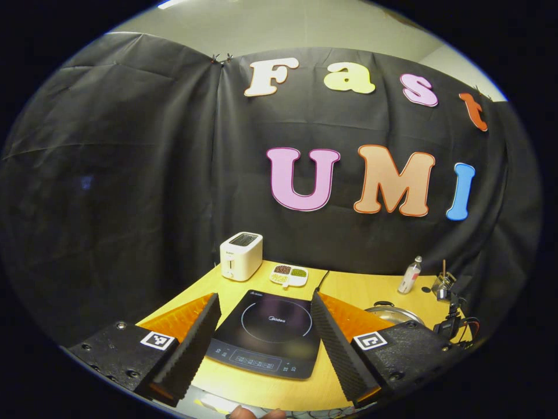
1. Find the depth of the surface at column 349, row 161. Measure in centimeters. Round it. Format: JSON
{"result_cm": 67}
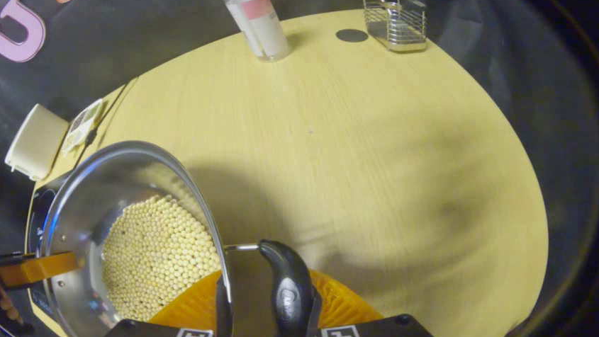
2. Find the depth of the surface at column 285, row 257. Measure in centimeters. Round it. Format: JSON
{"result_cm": 11}
